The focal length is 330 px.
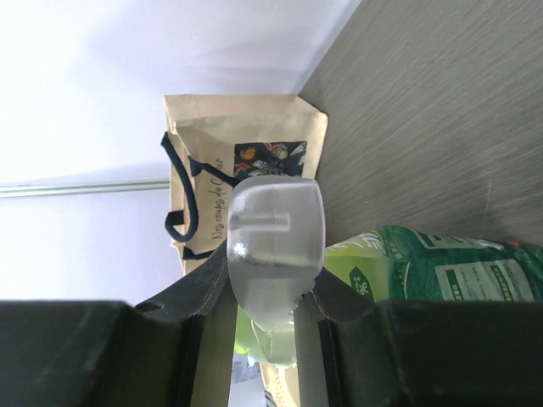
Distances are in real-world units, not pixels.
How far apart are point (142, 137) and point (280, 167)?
0.411 metres

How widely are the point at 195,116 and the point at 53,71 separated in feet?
0.864

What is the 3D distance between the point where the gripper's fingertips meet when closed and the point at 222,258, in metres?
0.041

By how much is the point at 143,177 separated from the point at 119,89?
1.598 ft

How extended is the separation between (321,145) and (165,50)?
31.4cm

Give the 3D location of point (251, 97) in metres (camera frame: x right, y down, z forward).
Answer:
(-0.039, -0.197, 0.616)

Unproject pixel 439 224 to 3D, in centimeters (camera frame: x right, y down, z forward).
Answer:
(18.8, 2.4, 37.2)

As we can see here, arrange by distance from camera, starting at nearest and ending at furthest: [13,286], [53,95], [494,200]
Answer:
[494,200], [53,95], [13,286]

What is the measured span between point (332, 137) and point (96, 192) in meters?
0.844

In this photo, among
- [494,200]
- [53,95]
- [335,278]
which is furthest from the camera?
[53,95]

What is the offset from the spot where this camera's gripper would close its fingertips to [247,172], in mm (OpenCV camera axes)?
(-44, -74, 460)

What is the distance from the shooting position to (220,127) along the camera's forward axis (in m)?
0.531

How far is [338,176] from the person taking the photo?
1.834 feet

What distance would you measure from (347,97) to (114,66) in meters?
0.403

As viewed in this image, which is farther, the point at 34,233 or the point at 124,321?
the point at 34,233

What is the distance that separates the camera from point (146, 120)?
2.485ft

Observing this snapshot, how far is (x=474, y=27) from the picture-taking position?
31.3 cm

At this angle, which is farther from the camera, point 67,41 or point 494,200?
point 67,41

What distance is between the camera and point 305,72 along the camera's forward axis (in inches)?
26.37

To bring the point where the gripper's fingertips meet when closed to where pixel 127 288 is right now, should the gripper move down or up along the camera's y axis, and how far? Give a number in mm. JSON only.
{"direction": "down", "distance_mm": 250}

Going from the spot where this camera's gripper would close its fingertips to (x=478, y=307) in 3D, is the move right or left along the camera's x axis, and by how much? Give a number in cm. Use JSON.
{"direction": "right", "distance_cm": 2.4}

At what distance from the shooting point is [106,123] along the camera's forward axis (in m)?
0.742

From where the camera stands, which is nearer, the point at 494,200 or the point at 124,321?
the point at 124,321

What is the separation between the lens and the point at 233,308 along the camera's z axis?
11.1 centimetres

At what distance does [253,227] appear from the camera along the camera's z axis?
3.57 inches

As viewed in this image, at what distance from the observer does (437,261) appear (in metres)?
0.222

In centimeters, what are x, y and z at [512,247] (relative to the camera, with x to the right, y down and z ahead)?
(20.1, 3.7, 27.5)
